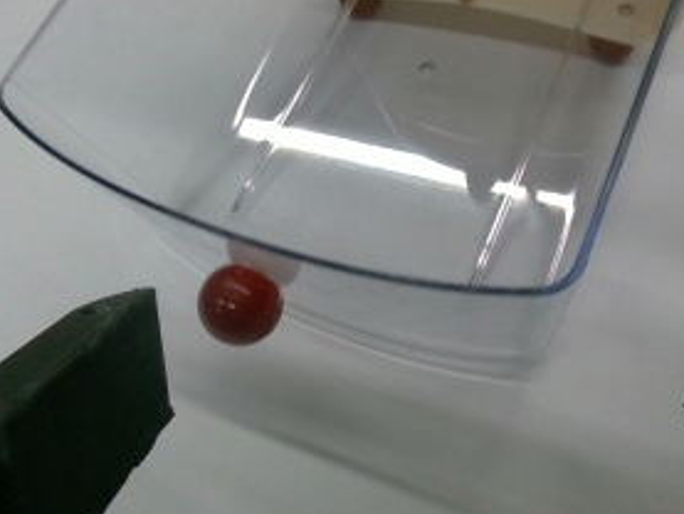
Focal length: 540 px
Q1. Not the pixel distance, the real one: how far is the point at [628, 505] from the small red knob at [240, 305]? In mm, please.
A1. About 94 mm, straight-line.

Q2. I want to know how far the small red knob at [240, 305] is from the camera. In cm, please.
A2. 11.6 cm from the camera.

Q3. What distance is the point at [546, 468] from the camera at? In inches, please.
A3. It's roughly 4.6 in from the lens.

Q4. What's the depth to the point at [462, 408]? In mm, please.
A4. About 128 mm.

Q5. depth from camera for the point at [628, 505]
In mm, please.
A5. Roughly 109 mm.

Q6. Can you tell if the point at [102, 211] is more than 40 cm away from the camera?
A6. no

